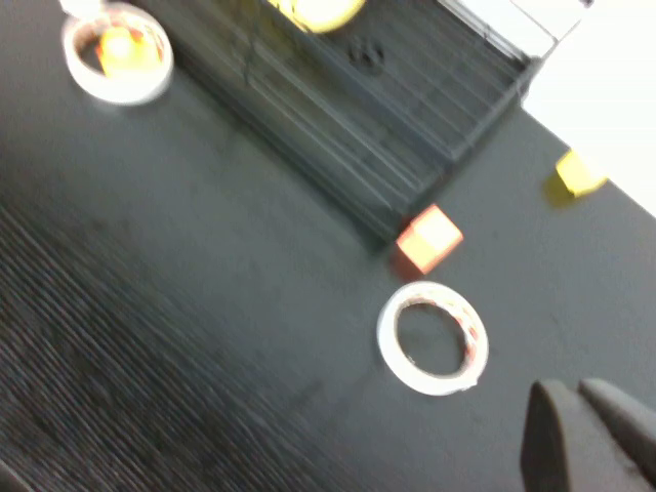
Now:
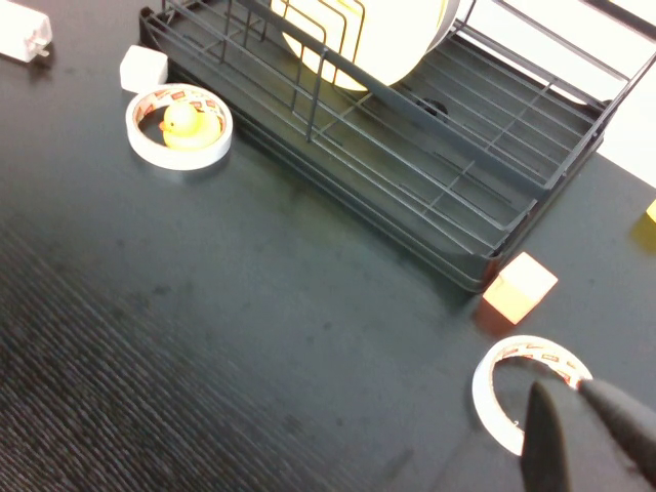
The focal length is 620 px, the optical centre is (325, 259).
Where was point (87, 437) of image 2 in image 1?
[32, 361]
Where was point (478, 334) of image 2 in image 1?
[389, 278]
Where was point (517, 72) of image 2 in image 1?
[455, 19]
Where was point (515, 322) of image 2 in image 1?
[423, 270]
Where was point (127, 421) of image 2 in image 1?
[68, 348]
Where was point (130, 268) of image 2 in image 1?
[69, 202]
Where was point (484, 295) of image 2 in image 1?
[398, 243]
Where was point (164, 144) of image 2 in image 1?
[102, 72]
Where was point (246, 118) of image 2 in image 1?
[187, 53]
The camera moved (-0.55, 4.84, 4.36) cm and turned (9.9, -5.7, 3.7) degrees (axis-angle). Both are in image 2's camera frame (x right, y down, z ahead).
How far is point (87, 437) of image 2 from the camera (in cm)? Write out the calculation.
Match in image 1: (32, 361)
Lens distortion: small
Corrected for the turn = (32, 361) rotated by (-9.9, 5.7, -3.7) degrees = (103, 486)
Parallax in y = 486 − 437 = 49 px
Pixels from centre = 486 − 259 = 227 px
Depth = (focal length × move down − pixels from centre × move ahead) ÷ parallax = (620 × 4.84 − 227 × 4.36) ÷ 49 = (3000.8 − 989.72) ÷ 49 = 2011.08 ÷ 49 = 41.0 cm
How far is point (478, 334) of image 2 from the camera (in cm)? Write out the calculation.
Match in image 1: (389, 278)
Lens distortion: small
Corrected for the turn = (389, 278) rotated by (-9.9, 5.7, -3.7) degrees = (459, 382)
Parallax in y = 382 − 334 = 48 px
Pixels from centre = 382 − 259 = 123 px
Depth = (focal length × move down − pixels from centre × move ahead) ÷ parallax = (620 × 4.84 − 123 × 4.36) ÷ 48 = (3000.8 − 536.28) ÷ 48 = 2464.52 ÷ 48 = 51.3 cm
